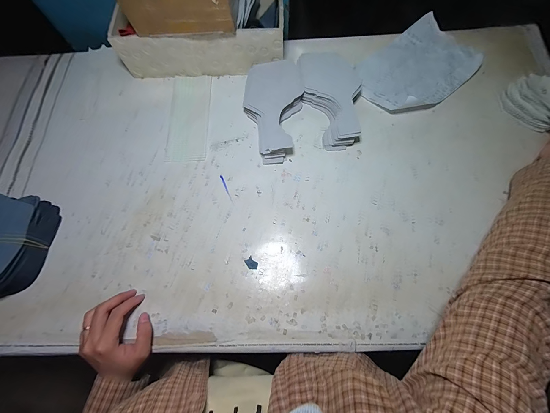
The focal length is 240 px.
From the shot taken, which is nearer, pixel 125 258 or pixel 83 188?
pixel 125 258

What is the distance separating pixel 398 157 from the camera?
437 mm

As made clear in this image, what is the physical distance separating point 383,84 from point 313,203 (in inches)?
11.51

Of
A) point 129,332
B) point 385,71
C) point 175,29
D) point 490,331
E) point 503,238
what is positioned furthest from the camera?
point 385,71

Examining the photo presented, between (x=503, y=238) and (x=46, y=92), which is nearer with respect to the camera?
(x=503, y=238)

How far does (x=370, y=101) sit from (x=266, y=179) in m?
0.26

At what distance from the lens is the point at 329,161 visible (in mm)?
440

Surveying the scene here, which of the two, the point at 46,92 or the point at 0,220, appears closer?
the point at 0,220

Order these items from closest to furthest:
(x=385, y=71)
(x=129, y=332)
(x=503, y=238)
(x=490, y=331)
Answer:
1. (x=490, y=331)
2. (x=503, y=238)
3. (x=129, y=332)
4. (x=385, y=71)

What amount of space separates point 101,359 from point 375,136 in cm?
54.3

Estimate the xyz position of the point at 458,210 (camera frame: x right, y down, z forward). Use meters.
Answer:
(0.300, 0.007, 0.398)

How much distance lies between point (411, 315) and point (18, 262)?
57.7 cm

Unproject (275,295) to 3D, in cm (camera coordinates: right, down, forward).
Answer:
(0.0, 13.4, 36.5)

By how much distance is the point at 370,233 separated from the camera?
1.284 ft

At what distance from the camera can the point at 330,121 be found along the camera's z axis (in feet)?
1.51

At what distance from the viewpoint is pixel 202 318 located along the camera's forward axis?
0.36 metres

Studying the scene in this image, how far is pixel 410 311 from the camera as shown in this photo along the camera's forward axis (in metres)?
0.35

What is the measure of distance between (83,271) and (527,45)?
0.95 meters

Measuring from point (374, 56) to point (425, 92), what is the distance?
130mm

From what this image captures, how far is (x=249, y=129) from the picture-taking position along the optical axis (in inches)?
18.56

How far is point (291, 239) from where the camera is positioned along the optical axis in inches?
15.54

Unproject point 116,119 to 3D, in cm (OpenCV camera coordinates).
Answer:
(-31.7, -17.4, 48.7)

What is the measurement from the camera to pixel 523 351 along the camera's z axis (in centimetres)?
20.7
